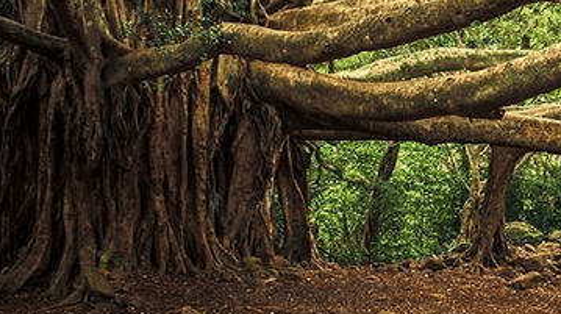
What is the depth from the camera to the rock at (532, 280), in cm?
1118.8
